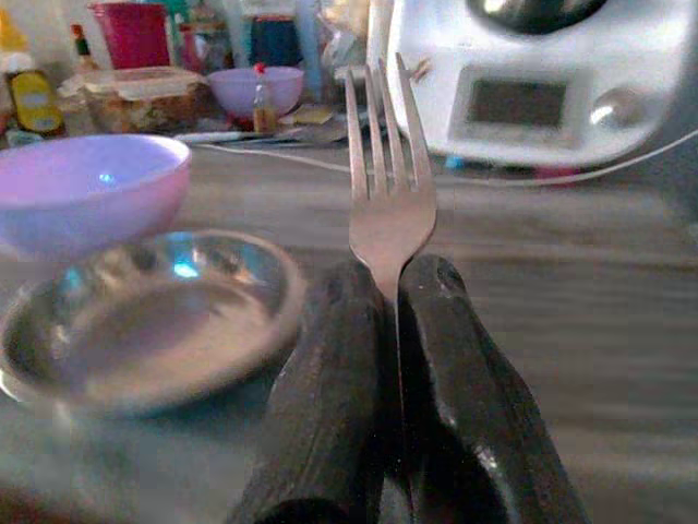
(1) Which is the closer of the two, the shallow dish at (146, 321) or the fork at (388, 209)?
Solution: the fork
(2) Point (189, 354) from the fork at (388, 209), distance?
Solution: ~141 millimeters
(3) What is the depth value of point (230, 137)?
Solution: ~558 millimeters
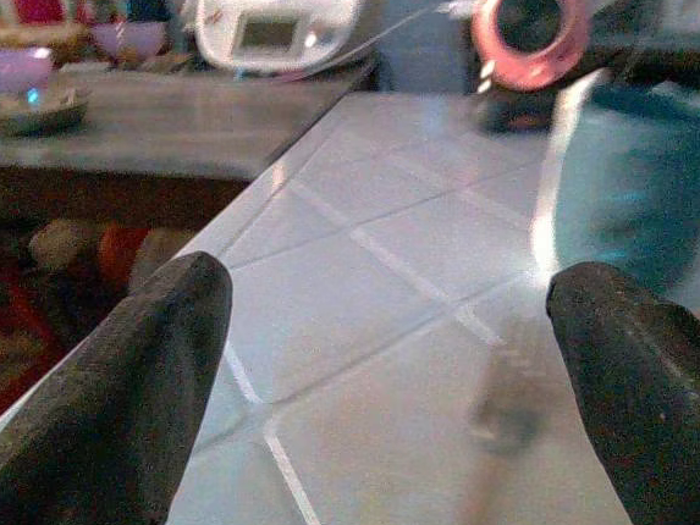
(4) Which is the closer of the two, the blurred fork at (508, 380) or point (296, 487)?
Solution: point (296, 487)
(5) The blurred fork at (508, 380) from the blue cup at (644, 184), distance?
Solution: ~97 millimeters
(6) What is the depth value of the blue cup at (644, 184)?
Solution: ~200 millimeters
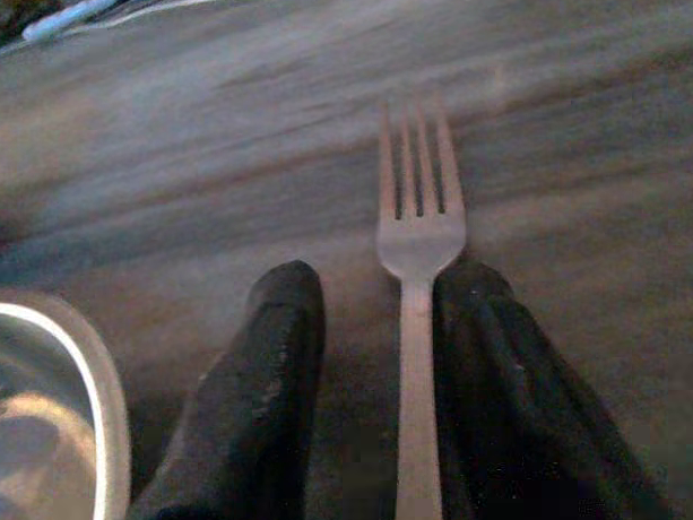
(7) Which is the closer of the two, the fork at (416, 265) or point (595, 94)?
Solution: the fork at (416, 265)
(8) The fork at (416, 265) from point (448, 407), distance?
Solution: ~38 millimeters
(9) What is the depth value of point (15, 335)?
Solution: ~100 millimeters
